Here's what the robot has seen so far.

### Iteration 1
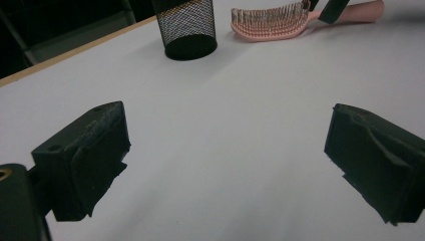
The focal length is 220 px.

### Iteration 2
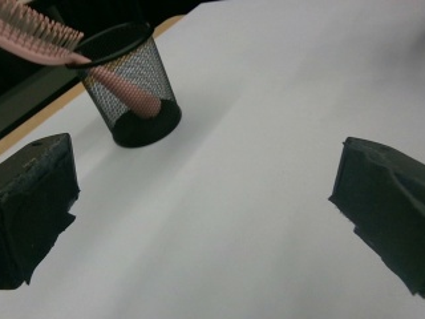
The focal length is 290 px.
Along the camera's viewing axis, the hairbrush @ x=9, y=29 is 19.5 cm out.
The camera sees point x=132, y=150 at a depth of 29.7 cm.
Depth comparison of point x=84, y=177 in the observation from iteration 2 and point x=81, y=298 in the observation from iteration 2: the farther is point x=84, y=177 in the observation from iteration 2.
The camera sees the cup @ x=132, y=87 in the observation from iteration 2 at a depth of 25.7 cm.
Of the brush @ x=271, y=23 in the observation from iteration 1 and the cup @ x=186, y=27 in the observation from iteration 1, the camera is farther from the brush.
